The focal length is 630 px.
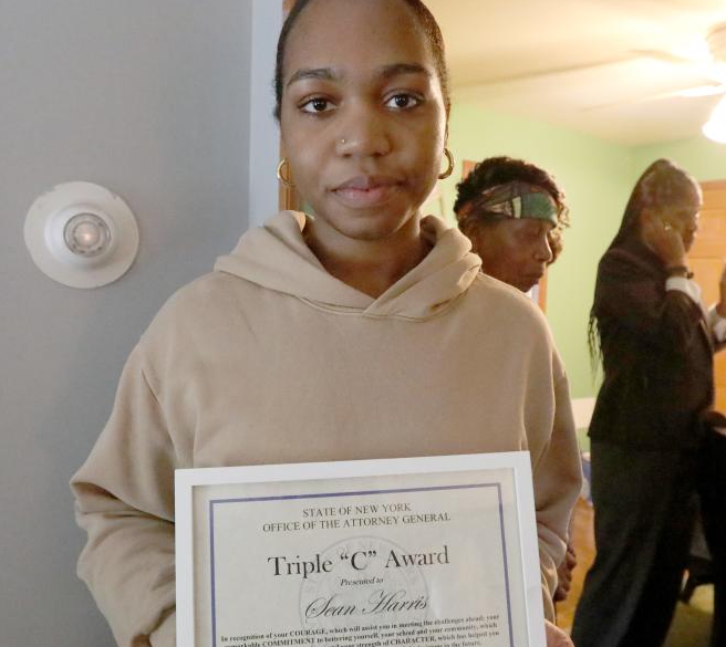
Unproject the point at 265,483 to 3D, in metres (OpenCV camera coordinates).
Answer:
(-0.08, 0.13, 0.52)

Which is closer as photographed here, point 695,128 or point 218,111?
point 218,111

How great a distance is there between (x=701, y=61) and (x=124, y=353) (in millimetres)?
2764

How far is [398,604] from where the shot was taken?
521 millimetres

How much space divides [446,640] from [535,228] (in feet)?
2.43

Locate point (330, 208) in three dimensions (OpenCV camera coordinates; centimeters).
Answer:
(-3, -11, 61)

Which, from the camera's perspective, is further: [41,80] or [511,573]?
[41,80]

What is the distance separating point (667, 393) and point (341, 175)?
4.27 feet

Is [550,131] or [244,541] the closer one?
[244,541]

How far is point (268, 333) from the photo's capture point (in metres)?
0.61

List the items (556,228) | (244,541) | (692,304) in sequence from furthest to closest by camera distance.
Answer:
1. (692,304)
2. (556,228)
3. (244,541)

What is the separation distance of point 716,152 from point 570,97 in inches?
59.5

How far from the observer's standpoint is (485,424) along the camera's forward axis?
2.07 ft

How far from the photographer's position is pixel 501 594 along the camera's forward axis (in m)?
0.54

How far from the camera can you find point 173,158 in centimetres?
87

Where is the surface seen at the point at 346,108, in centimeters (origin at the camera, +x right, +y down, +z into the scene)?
(-1, -19, 59)

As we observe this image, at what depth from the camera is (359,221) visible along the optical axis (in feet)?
1.98

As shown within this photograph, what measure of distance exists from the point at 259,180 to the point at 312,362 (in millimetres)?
395

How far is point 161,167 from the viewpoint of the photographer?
86cm

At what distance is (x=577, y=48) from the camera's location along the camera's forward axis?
2.51 m

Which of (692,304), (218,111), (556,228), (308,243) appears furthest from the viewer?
(692,304)

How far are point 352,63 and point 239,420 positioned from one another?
0.34 m

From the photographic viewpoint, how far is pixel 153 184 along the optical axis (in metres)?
0.86
